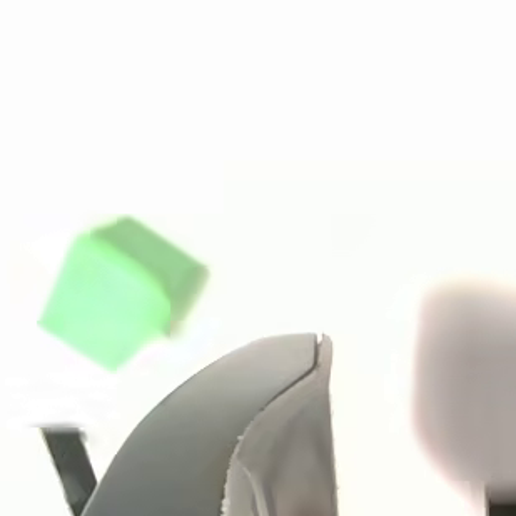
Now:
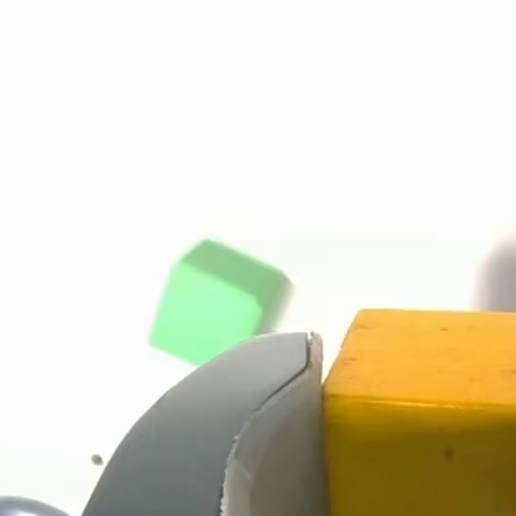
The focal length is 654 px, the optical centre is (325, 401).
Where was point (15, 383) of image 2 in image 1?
out of view
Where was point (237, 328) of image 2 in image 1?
[142, 317]
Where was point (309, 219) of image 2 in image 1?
[246, 212]
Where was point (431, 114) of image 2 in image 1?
[398, 117]
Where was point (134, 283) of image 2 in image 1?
[34, 251]
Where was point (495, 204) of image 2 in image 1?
[453, 230]
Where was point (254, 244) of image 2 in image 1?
[180, 230]
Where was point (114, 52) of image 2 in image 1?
out of view
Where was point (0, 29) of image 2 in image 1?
out of view
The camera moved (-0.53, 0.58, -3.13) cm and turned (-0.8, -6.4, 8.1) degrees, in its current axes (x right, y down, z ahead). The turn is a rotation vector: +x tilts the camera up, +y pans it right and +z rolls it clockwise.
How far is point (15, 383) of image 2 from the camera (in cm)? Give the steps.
In image 1: out of view, so can't triangulate
Depth ≈ 33.2 cm
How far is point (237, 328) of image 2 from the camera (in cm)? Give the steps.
In image 1: (142, 317)
Lens distortion: small
With the camera's turn undone = (142, 317) rotated by (0.8, 6.4, -8.1) degrees = (208, 331)
Parallax in x = 208 - 237 = -29 px
Pixels from centre = 208 - 325 = -117 px
Depth = (focal length × move right - pixels from centre × move ahead) / parallax = (654 × (-0.53) - (-117) × (-3.13)) / (-29) = (-346.62 - 366.21) / (-29) = -712.83 / (-29) = 24.6 cm
